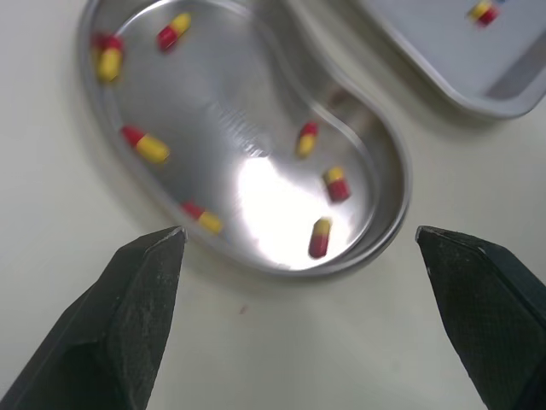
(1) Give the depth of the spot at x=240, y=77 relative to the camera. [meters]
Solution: 0.174
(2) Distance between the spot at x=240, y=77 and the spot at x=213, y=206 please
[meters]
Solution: 0.071
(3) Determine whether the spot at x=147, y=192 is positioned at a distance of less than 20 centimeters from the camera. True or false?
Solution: True
